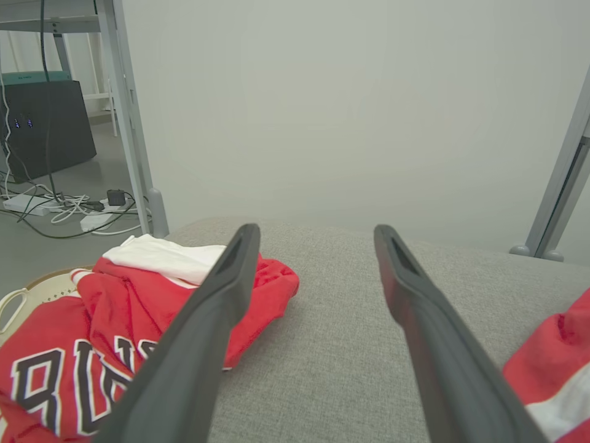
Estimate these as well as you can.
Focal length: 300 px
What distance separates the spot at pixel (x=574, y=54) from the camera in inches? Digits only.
17.6

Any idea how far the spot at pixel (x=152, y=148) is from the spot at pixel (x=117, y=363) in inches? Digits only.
29.7

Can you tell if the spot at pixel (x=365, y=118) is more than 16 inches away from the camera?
Yep.

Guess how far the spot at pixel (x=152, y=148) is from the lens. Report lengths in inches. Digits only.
33.3

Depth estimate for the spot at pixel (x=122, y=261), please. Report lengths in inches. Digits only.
11.2

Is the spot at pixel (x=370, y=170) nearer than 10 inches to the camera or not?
Nope.

